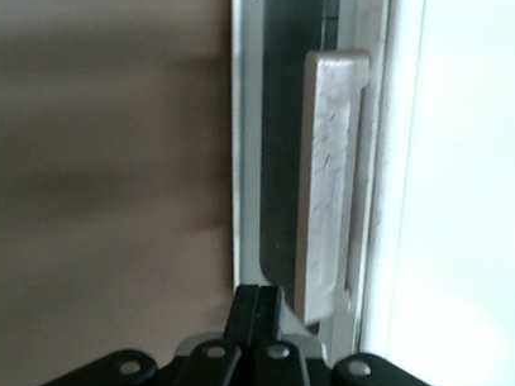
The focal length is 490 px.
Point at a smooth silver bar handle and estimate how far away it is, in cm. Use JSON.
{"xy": [337, 74], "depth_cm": 20.7}
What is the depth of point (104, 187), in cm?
36.5
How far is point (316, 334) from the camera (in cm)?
30.3
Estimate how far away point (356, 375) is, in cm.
9.9
